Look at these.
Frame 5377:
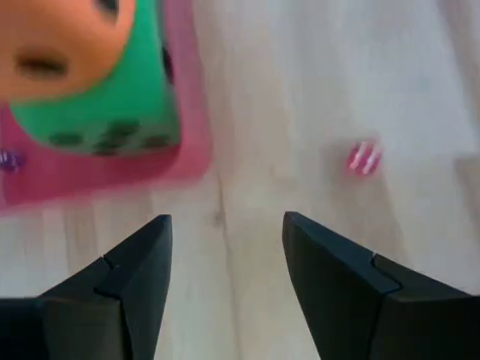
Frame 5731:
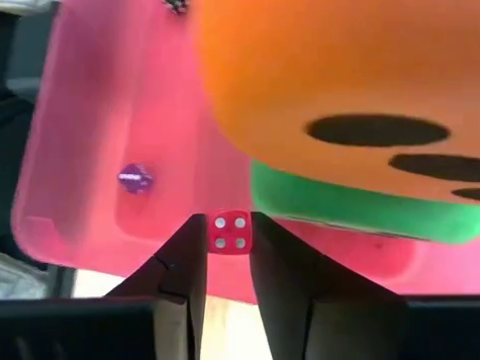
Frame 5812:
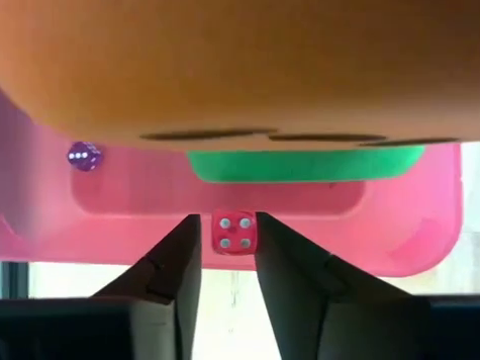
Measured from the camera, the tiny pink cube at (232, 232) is 10.1 centimetres away.
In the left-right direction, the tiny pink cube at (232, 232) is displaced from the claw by 0.1 centimetres left.
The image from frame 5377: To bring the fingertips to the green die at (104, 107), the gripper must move 5.1 centimetres left, 3.5 centimetres up and 4.1 centimetres forward.
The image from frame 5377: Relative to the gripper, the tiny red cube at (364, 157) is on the right.
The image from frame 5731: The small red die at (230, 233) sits 1.2 centimetres from the gripper's fingertips.
